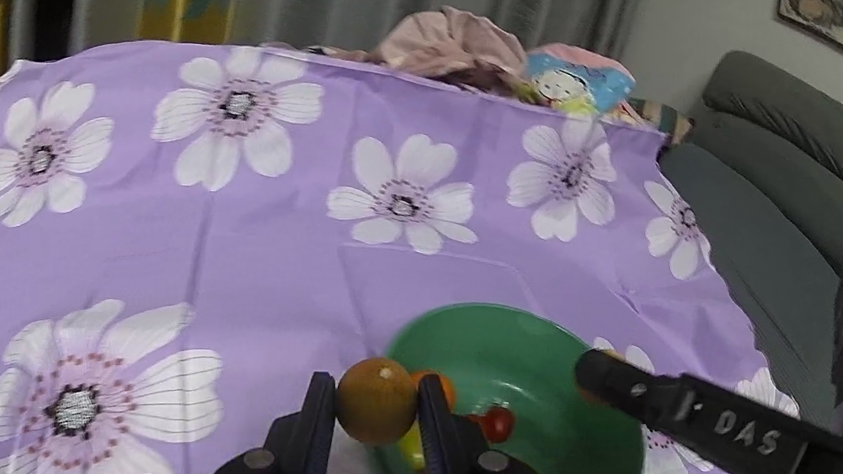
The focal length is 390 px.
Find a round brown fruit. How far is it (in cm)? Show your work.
Position in the image: (374, 389)
Opposite edges: (376, 357), (376, 445)
Apparent size = 445 - 357 = 88 px
Physical size ≈ 2.7 cm
Distance from the camera = focal length * physical size / apparent size = 390 * 2.7 / 88 = 12.0 cm
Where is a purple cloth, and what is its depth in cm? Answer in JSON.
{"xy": [160, 234], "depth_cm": 41.8}
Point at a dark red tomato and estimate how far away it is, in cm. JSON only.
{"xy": [498, 421], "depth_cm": 29.3}
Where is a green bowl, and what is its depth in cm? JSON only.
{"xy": [502, 355], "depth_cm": 33.7}
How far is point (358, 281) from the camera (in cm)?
42.5
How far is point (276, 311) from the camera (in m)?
0.349
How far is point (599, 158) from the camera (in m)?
0.610
